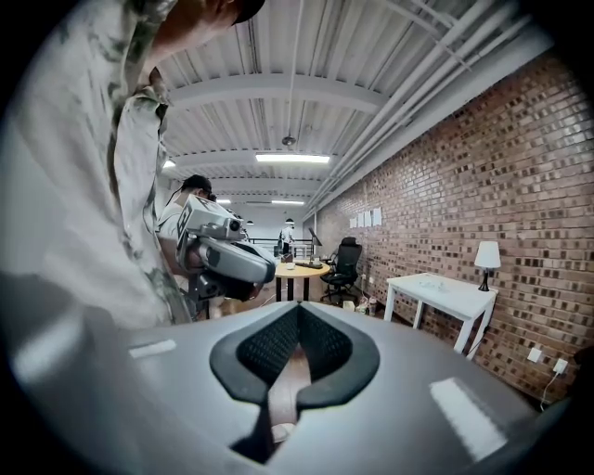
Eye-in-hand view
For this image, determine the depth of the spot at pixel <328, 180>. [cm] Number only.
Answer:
326.8
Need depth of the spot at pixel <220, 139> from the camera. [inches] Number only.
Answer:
86.5
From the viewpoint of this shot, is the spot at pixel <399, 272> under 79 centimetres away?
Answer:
No
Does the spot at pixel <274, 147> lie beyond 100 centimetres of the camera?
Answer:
Yes
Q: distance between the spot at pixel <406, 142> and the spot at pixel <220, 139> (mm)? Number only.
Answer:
3099
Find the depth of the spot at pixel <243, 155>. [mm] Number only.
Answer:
2648
